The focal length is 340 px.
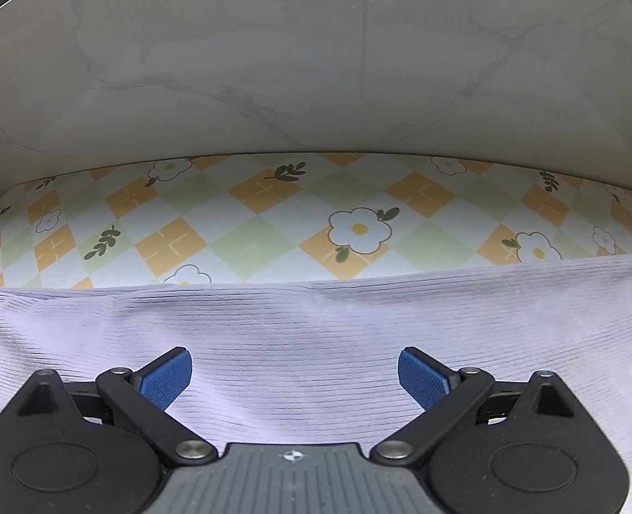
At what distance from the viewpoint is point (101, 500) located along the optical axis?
36mm

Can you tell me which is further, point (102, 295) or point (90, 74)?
point (90, 74)

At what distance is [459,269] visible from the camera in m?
0.239

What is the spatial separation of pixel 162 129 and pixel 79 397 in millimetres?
347

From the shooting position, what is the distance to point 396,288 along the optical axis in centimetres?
23.1

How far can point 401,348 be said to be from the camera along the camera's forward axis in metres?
0.204

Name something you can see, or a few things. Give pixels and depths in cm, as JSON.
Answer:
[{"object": "grey wall", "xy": [296, 79], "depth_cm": 30.2}, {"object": "desk", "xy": [250, 221], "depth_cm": 29.9}]

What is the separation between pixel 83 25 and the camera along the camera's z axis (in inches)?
9.05

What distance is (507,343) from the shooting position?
0.663ft

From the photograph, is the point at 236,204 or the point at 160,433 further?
the point at 236,204

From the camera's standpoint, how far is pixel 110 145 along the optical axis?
0.355 metres

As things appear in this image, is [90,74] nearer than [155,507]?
No

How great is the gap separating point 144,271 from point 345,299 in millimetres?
170

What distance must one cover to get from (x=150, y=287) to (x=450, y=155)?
33.5 cm

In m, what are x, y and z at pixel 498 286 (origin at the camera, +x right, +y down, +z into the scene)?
(0.134, 0.020, 0.227)

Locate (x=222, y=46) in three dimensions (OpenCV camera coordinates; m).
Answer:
(-0.084, -0.200, 0.272)

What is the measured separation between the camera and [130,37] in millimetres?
253

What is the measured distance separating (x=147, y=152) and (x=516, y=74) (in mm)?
424
